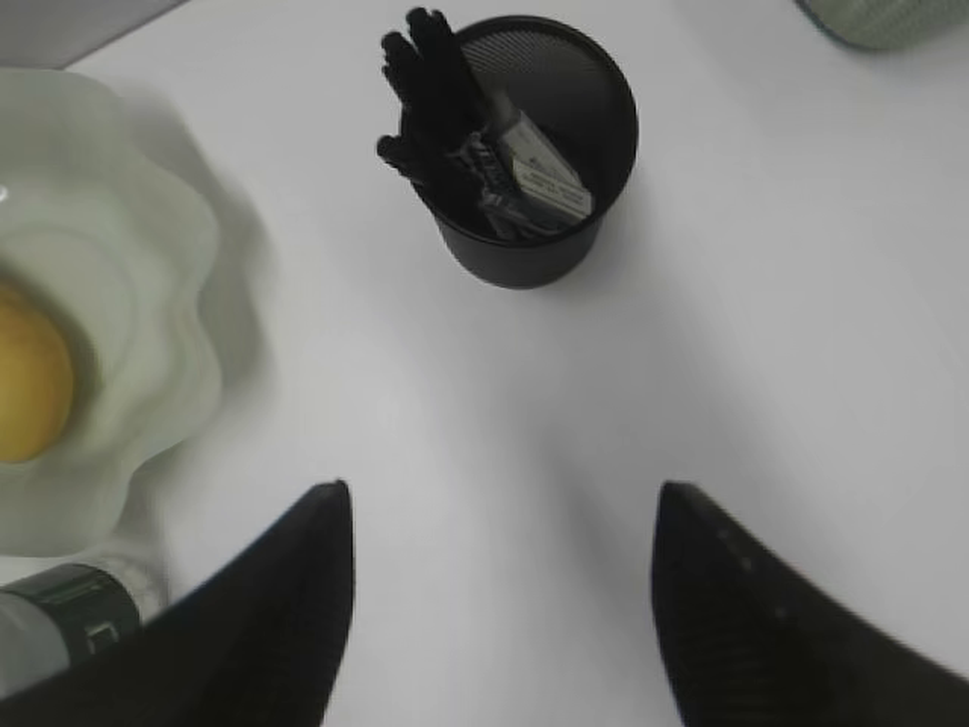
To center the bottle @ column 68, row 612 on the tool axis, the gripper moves 6.3 inches left and 4.9 inches down.
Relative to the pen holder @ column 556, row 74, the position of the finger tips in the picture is lower.
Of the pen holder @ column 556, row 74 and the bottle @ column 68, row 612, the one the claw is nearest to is the pen holder.
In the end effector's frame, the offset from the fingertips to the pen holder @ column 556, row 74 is 0.8 inches right, 2.7 inches up and 7.0 inches forward.
